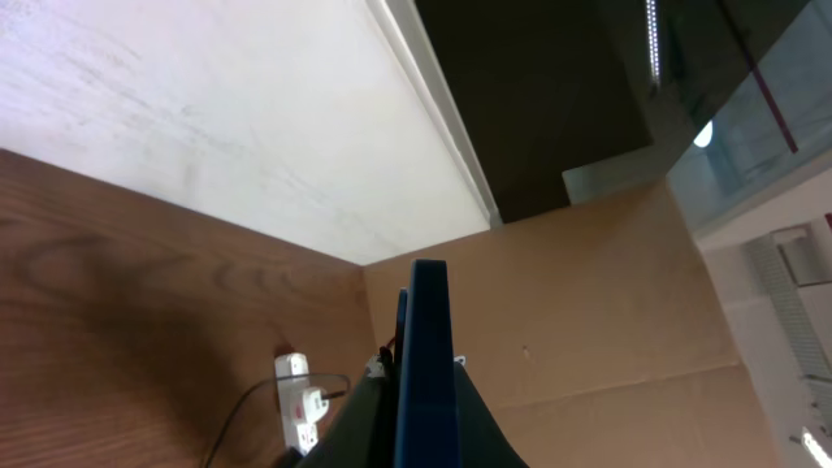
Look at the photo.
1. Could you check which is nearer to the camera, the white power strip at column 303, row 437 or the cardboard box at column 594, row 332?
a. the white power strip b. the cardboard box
a
